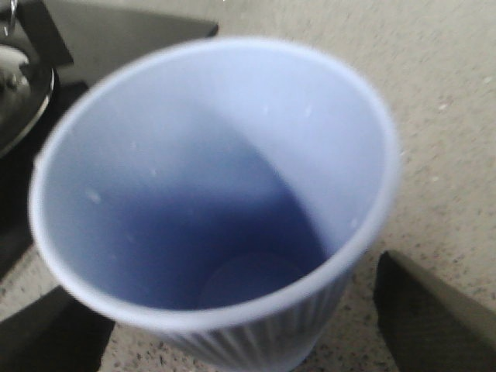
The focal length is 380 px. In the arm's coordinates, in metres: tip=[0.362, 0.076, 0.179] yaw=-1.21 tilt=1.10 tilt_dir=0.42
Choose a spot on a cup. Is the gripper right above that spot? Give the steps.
Cup: pixel (217, 177)
Spot straight below the gripper: (270, 345)
Error right in the image ≈ -0.011 m
Error up in the image ≈ 0.038 m
Image right, in the arm's axes = (cos(yaw), sin(yaw)) = (cos(-1.21), sin(-1.21)) = (0.353, -0.936)
Image up, in the arm's axes = (-sin(yaw), cos(yaw)) = (0.936, 0.353)
Move = error right × image right + error up × image up = -0.011 × (0.353, -0.936) + 0.038 × (0.936, 0.353) = (0.032, 0.024) m
New position = tip + move = (0.362, 0.076) + (0.032, 0.024) = (0.394, 0.100) m
Length of the move = √(0.032² + 0.024²) = 0.040 m
Lined up (within 0.02 m)? 0.040 ≥ 0.02, so no
